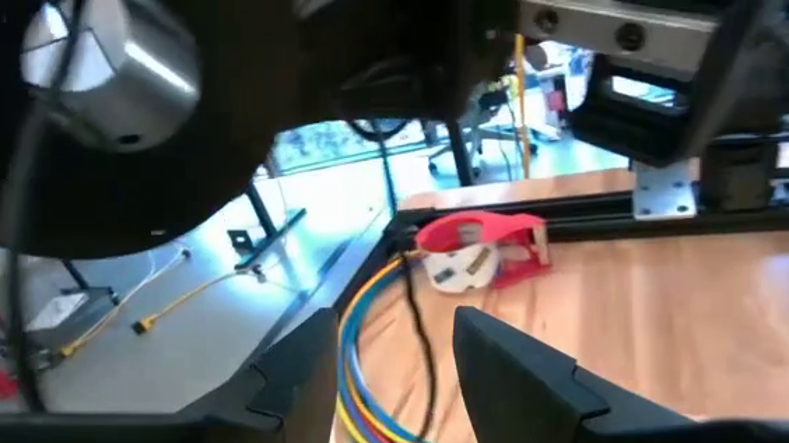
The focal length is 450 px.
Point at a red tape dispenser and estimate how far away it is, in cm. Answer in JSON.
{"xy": [486, 246], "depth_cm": 45.9}
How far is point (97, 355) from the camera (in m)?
2.443
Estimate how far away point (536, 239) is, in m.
0.452
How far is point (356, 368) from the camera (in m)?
0.421
